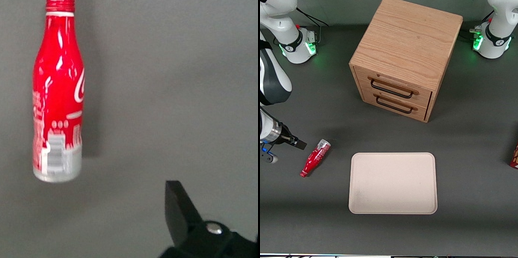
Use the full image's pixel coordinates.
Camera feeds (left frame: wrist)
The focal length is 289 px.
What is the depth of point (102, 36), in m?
0.307
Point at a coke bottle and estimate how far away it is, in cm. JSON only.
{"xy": [57, 115], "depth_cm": 27.5}
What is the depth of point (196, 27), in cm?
30.4
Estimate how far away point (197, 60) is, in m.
0.312
